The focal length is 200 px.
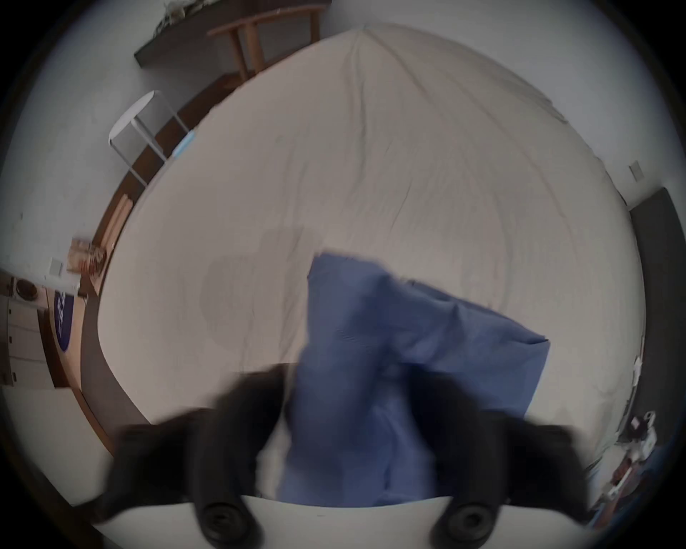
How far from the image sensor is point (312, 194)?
0.20 m

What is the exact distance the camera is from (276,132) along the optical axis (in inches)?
8.62

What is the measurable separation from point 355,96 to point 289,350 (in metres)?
0.36

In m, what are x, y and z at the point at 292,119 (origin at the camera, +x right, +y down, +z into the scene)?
(-0.071, -0.218, 0.225)

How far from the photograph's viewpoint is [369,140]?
0.705 ft

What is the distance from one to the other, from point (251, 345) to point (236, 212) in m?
0.14

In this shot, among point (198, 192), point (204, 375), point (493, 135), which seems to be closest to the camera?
point (204, 375)

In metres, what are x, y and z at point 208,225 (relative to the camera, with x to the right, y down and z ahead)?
(-0.148, -0.054, 0.187)

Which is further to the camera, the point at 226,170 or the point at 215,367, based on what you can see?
the point at 226,170

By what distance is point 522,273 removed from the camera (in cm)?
18.0

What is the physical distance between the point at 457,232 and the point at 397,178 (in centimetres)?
8.6

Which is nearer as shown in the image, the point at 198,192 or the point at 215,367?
the point at 215,367

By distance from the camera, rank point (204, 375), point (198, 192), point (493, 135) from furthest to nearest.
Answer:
point (493, 135) → point (198, 192) → point (204, 375)

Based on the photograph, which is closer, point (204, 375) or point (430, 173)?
point (204, 375)

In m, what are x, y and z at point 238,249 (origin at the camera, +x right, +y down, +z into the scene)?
(-0.102, -0.025, 0.181)

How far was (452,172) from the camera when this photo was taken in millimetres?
208

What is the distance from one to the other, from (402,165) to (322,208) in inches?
4.25

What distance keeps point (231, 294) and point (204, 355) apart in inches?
2.70

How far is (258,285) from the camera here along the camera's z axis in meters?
0.17

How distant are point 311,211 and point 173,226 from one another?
17.8 centimetres

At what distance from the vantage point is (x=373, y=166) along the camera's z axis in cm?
20.5

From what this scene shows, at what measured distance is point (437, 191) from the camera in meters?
0.20

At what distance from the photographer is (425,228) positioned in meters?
0.19
